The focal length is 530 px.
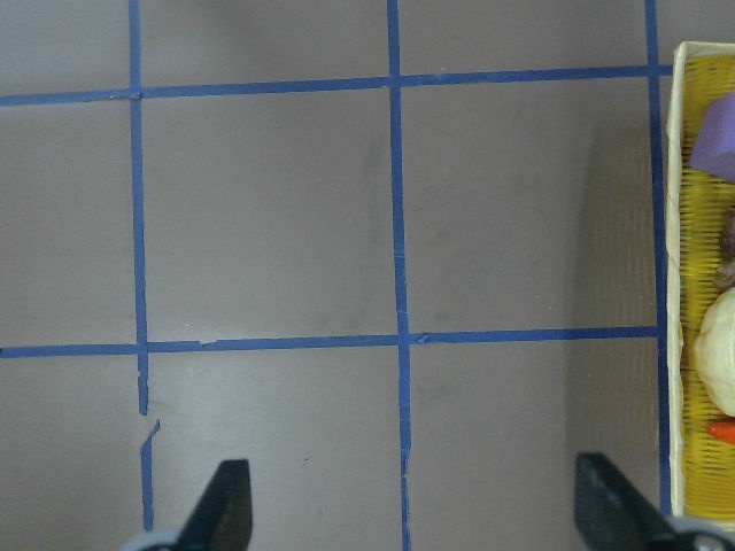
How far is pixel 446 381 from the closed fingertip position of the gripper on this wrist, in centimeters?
33.8

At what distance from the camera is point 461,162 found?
1.601 feet

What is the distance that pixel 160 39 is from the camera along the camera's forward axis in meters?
0.492

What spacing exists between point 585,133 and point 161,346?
0.436m

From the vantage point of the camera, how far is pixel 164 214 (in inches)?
19.46

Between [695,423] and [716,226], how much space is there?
6.96 inches

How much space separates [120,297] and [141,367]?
0.224 ft

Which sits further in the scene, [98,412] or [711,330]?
[98,412]

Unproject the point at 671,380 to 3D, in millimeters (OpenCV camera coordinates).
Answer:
(238, 81, 419)

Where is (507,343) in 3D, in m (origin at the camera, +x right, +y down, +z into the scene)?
(0.127, 0.061, 0.490)

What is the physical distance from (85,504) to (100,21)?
0.453 metres

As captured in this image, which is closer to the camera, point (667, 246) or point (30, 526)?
point (667, 246)

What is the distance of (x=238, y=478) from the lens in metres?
0.134

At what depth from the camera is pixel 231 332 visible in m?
0.495

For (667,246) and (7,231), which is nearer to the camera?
(667,246)

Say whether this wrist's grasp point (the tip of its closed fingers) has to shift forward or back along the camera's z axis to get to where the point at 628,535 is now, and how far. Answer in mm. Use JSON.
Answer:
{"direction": "back", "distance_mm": 45}

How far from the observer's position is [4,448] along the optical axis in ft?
1.647

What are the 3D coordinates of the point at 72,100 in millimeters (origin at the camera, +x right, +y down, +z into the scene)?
(-276, -165, 494)

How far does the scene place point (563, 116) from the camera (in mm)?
485

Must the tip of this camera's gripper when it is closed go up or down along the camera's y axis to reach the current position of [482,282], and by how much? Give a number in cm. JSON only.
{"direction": "up", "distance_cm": 5.2}

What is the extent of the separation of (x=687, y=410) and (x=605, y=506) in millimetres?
421

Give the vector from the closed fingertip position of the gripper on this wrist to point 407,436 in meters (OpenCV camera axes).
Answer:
(0.023, 0.090, 0.333)

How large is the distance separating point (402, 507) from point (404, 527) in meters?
0.018

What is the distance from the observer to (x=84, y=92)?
0.494m

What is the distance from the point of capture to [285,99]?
0.490m
